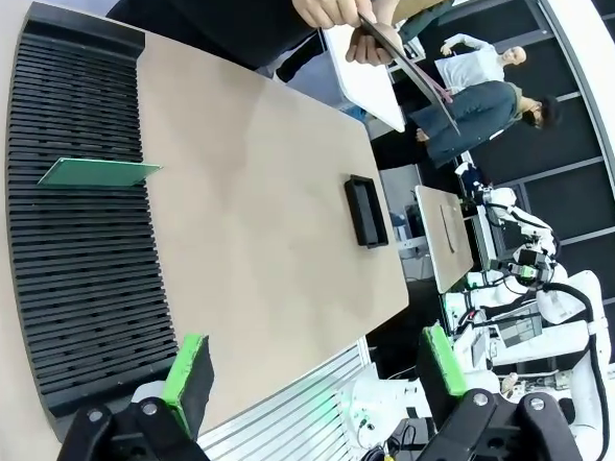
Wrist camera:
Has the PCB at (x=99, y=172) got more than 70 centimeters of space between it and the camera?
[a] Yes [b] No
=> b
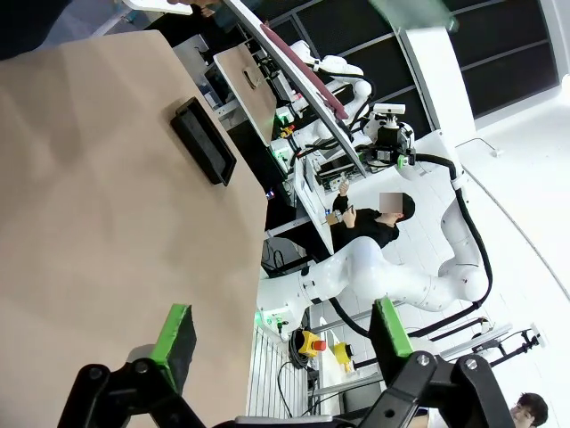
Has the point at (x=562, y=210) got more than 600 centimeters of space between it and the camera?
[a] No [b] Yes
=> a
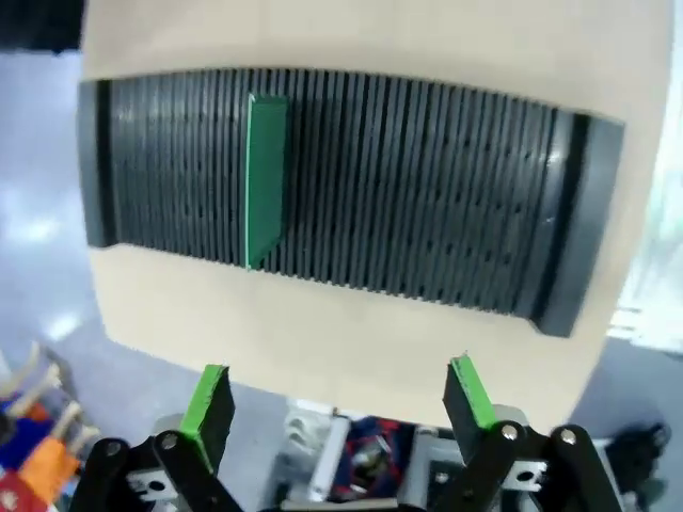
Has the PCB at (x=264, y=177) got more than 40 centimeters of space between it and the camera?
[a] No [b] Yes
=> a
